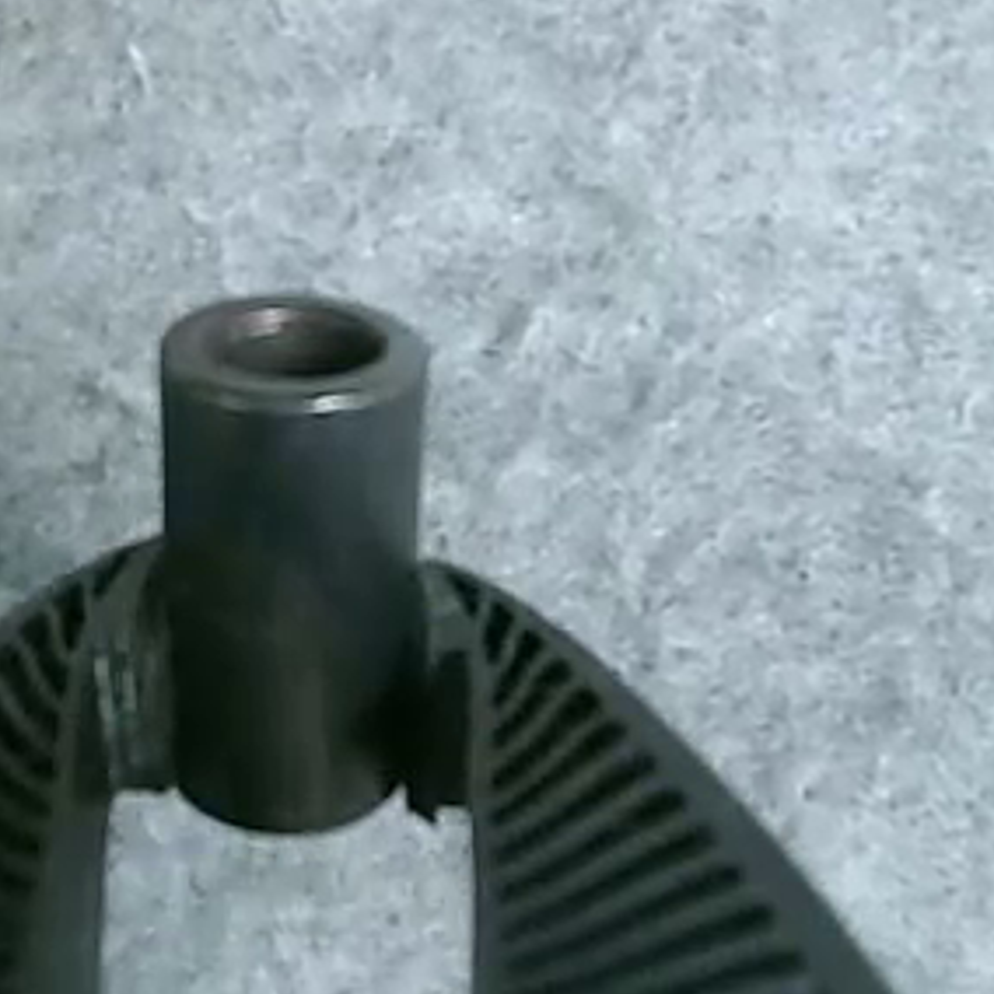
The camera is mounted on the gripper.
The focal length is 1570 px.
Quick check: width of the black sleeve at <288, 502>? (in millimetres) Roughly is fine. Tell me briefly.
18mm wide.
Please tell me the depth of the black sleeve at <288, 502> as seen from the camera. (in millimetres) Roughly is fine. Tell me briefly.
Somewhere near 112mm.
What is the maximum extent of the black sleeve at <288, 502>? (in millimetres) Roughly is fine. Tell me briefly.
41mm end to end.
